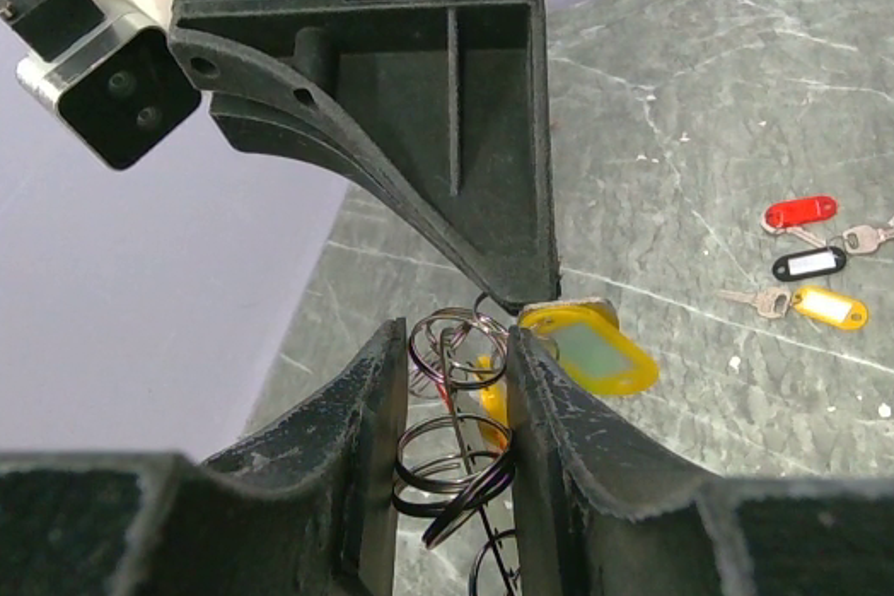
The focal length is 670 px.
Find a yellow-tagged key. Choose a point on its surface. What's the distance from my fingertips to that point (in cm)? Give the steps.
Where the fingertips would meet: pixel (473, 343), depth ≈ 14.9 cm
Yellow-tagged key: pixel (589, 350), depth ≈ 15.7 cm
Ahead = object depth - fingertip depth = 15.7 - 14.9 = 0.8 cm
Right of the fingertips ≈ 2.7 cm
Down from the fingertips ≈ 0.3 cm
Distance = √(ahead² + right² + down²) = √(0.8² + 2.7² + 0.3²) = 2.8 cm
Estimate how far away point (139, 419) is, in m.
0.63
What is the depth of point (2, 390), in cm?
53.5
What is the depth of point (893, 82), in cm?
52.6
